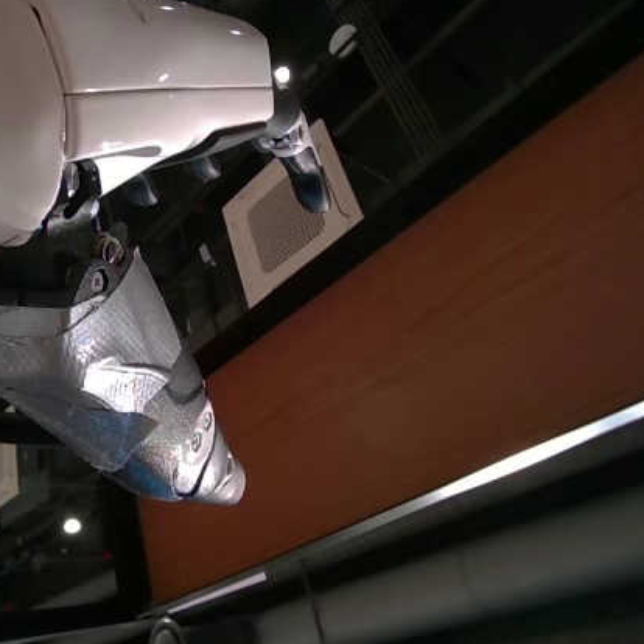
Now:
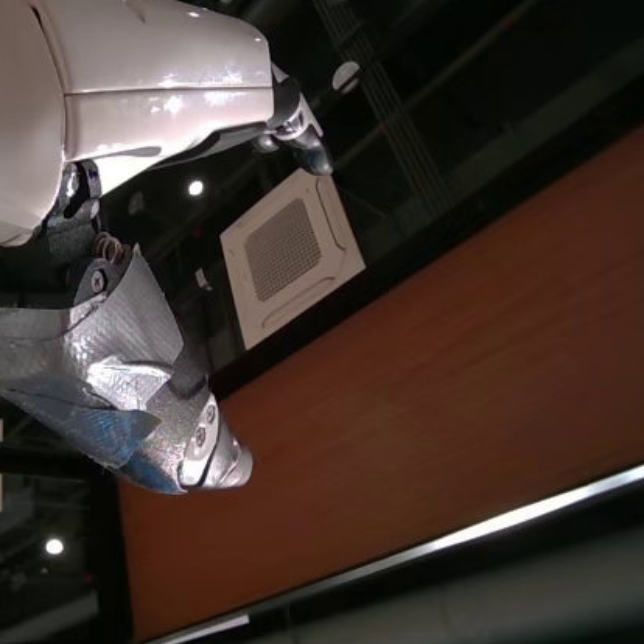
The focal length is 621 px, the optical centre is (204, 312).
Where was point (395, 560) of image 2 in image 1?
[410, 508]
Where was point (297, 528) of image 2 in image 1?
[308, 483]
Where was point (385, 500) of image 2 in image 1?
[394, 450]
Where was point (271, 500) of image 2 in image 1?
[281, 458]
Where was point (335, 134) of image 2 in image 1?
[335, 99]
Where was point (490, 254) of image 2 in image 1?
[493, 194]
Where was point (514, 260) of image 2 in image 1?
[517, 199]
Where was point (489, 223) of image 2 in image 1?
[490, 163]
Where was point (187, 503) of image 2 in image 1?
hidden
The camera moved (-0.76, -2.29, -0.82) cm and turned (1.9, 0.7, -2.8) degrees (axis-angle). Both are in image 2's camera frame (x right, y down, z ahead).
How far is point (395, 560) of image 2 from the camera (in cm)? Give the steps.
Match in image 1: (410, 508)
Lens distortion: small
Without the rotation = (410, 508) rotated by (-1.9, -0.7, 2.8) degrees = (394, 540)
Parallax in y = 540 - 560 = -20 px
Pixels from centre = 540 - 312 = 228 px
Depth = (focal length * move down - pixels from centre * move ahead) / parallax = (621 * (-2.29) - 228 * (-0.82)) / (-20) = (-1422.09 - (-186.96)) / (-20) = -1235.13 / (-20) = 61.8 cm
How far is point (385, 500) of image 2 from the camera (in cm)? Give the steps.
Match in image 1: (394, 450)
Lens distortion: small
Without the rotation = (394, 450) rotated by (-1.9, -0.7, 2.8) degrees = (380, 480)
Parallax in y = 480 - 500 = -20 px
Pixels from centre = 480 - 312 = 168 px
Depth = (focal length * move down - pixels from centre * move ahead) / parallax = (621 * (-2.29) - 168 * (-0.82)) / (-20) = (-1422.09 - (-137.76)) / (-20) = -1284.33 / (-20) = 64.2 cm
